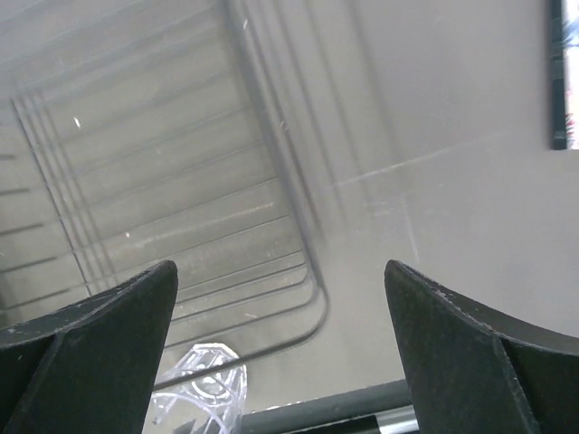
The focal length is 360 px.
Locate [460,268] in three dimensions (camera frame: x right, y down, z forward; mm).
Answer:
(142, 40, 291)

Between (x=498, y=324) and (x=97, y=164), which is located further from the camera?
(x=97, y=164)

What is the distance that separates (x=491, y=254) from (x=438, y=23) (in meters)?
0.186

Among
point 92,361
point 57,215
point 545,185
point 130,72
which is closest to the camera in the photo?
point 92,361

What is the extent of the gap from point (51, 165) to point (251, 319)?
22.7cm

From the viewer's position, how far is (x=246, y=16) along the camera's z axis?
281 mm

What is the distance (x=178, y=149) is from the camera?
30.2 centimetres

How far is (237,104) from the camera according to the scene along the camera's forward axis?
291 mm

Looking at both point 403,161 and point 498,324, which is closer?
point 498,324

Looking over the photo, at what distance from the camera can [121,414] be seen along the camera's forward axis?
9.9cm

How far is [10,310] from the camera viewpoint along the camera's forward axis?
1.114ft

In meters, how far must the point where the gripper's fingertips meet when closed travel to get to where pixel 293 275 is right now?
0.160

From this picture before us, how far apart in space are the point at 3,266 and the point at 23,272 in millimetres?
21

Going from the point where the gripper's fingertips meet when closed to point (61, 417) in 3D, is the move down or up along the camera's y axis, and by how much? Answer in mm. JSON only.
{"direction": "down", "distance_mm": 21}

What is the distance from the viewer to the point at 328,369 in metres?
0.315

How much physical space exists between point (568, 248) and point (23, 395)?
347mm

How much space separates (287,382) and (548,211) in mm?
262

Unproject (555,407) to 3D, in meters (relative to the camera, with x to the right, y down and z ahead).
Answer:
(0.045, 0.031, 0.059)

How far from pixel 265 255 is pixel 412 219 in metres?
0.127

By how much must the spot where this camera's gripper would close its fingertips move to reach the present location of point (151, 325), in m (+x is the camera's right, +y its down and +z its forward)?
(-0.043, 0.016, -0.029)

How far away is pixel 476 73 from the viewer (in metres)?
0.269

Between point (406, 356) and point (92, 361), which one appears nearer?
point (92, 361)

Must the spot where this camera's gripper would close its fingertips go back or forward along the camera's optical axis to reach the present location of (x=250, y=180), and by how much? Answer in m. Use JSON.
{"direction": "forward", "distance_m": 0.150}

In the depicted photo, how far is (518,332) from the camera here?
7.8 centimetres

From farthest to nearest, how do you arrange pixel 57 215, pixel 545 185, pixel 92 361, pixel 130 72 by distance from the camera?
pixel 57 215, pixel 130 72, pixel 545 185, pixel 92 361

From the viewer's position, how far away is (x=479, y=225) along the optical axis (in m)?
0.285

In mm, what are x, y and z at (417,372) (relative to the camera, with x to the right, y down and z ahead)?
(41, 49, 114)
